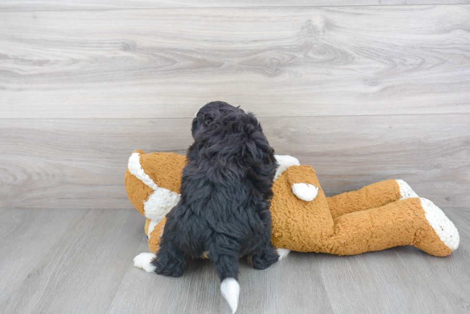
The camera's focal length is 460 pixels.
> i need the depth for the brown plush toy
78.9 centimeters.
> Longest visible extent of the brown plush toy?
57.0 centimeters.
